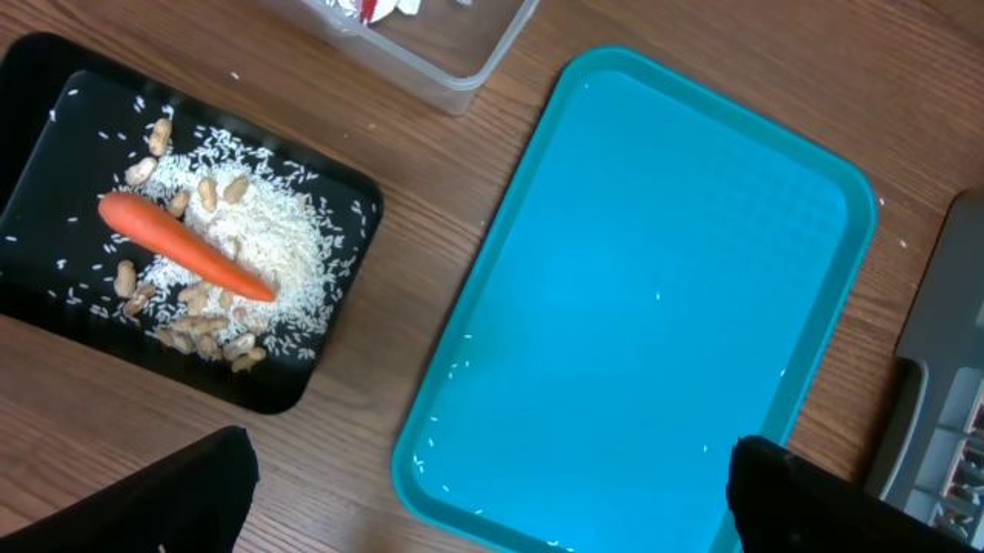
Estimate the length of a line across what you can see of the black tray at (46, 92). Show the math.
Actual span ≈ 19.2 cm
Opposite edges: (99, 349), (207, 105)
Span in pixels = √((207 − 99)² + (349 − 105)²) = 267 px
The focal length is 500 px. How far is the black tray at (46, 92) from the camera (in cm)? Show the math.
Distance from the camera = focal length × actual span ÷ span in pixels = 500 × 19.2 ÷ 267 = 36.0 cm
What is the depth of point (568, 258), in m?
0.414
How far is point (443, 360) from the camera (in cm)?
40.0
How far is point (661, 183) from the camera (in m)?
0.422
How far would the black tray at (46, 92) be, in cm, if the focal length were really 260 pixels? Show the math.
Distance from the camera = focal length × actual span ÷ span in pixels = 260 × 19.2 ÷ 267 = 18.7 cm
